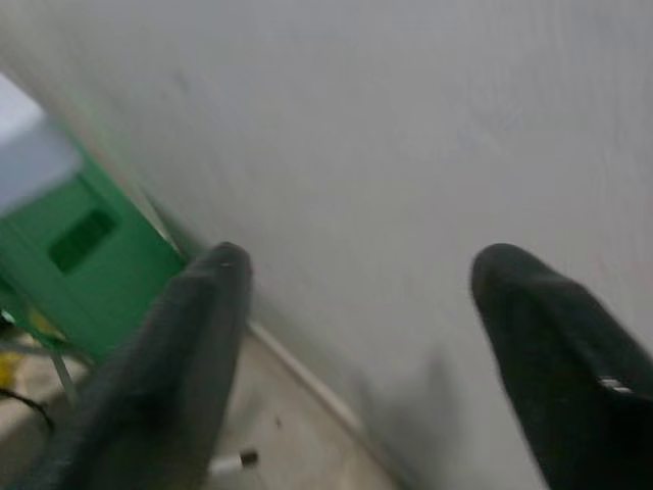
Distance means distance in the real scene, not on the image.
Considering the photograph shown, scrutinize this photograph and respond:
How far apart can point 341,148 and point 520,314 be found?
0.604ft

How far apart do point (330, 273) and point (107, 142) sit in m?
0.764

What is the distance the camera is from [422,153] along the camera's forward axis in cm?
19.8

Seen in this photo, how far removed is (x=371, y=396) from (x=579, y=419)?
0.505 metres

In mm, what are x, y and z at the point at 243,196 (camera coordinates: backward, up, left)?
(-433, 47, 85)

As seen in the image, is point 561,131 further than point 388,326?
No

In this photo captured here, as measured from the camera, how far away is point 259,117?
0.298 meters

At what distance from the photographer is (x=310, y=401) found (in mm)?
875

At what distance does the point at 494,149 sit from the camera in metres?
0.166

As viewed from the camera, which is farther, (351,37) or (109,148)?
(109,148)

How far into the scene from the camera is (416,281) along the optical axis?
0.887ft

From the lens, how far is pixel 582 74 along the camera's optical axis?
0.126 metres

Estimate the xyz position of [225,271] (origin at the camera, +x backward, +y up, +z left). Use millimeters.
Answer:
(-83, -6, 20)

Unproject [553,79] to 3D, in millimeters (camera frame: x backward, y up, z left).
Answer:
(-134, 52, -74)

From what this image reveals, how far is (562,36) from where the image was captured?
0.124 meters

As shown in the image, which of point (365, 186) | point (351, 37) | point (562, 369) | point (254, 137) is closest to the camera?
point (562, 369)

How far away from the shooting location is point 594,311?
6.9cm

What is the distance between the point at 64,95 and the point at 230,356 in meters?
1.094

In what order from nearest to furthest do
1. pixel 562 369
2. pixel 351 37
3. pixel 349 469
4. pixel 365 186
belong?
pixel 562 369 < pixel 351 37 < pixel 365 186 < pixel 349 469

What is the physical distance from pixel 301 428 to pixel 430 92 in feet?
2.662

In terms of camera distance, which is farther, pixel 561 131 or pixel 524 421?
pixel 561 131

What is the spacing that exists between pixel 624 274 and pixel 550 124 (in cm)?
6.4

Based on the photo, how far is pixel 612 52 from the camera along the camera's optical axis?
118mm
